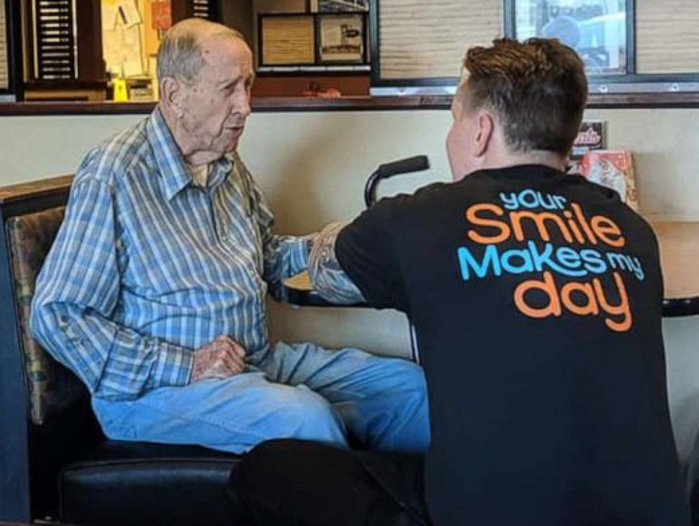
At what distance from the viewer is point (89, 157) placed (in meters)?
2.23

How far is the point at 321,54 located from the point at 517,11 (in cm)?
603

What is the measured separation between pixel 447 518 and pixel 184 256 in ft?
2.81

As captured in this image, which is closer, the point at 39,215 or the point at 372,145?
the point at 39,215

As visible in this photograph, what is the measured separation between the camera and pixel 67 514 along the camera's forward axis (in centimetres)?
225

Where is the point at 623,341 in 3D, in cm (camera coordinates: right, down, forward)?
(35, 10, 155)

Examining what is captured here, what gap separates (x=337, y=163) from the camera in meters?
3.08

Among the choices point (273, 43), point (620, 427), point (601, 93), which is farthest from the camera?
point (273, 43)

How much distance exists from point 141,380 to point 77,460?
0.21 meters

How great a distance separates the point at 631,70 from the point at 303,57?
6.23m

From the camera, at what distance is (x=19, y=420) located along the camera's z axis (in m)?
2.21

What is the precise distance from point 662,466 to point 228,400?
2.76 feet

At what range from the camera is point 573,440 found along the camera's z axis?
1.52 meters

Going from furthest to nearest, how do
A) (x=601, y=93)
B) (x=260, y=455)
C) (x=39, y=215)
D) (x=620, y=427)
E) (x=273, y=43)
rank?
(x=273, y=43), (x=601, y=93), (x=39, y=215), (x=260, y=455), (x=620, y=427)

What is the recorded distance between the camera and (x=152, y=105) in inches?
124

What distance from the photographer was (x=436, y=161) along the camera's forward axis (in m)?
3.04

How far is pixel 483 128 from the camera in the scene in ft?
5.60

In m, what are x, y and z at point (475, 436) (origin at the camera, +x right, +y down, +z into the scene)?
(0.16, 0.22, 1.54)

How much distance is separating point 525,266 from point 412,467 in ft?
1.36

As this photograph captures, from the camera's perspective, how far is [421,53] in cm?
312

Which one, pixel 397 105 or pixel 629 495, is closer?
pixel 629 495

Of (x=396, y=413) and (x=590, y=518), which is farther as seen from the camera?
(x=396, y=413)

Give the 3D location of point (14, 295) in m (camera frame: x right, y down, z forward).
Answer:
(-0.60, 0.06, 2.18)
